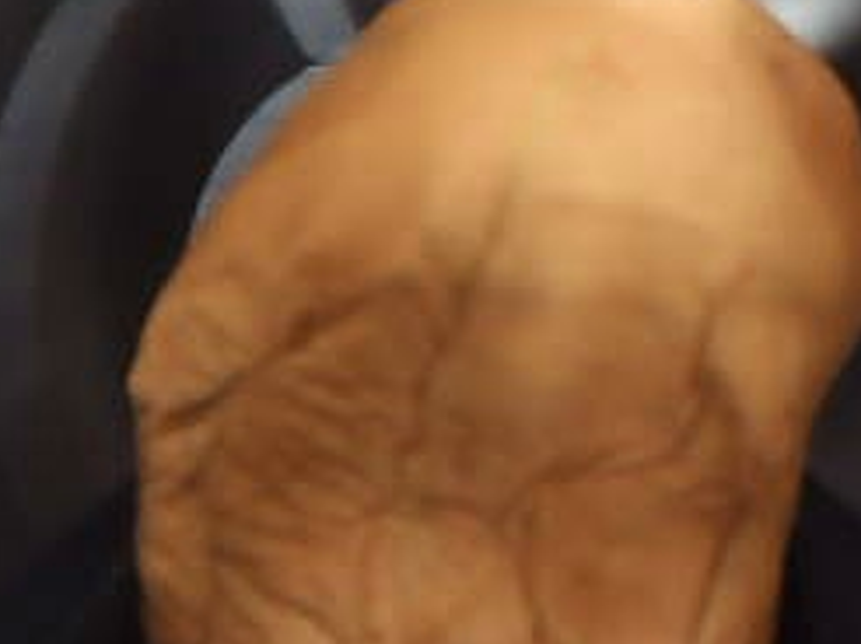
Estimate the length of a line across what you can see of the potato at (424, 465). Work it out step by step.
Physical span ≈ 4.3 cm
Edges: (139, 456), (800, 477)
Apparent span = √((800 − 139)² + (477 − 456)²) = 661 px
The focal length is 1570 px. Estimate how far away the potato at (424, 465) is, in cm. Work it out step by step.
Depth = focal length × physical span / apparent span = 1570 × 4.3 / 661 = 10.2 cm
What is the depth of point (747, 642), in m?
0.097
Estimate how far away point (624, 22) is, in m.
0.105
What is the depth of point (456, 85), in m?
0.103
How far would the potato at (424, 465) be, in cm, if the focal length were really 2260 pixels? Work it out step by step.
Depth = focal length × physical span / apparent span = 2260 × 4.3 / 661 = 14.7 cm
